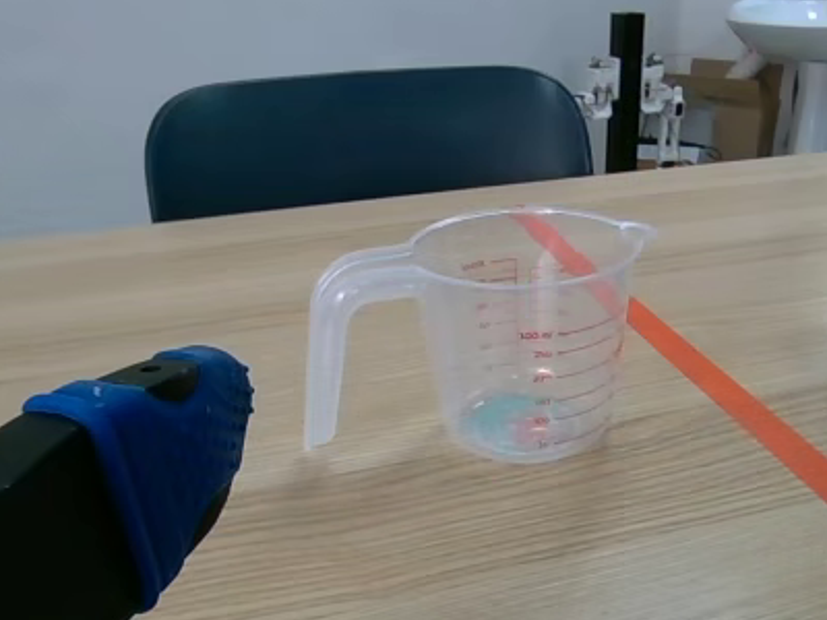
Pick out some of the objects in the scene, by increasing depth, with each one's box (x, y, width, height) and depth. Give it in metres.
- clear plastic measuring cup: [306, 207, 347, 256]; 0.296 m
- dark blue chair: [145, 66, 448, 157]; 0.775 m
- cardboard box: [666, 58, 118, 103]; 2.547 m

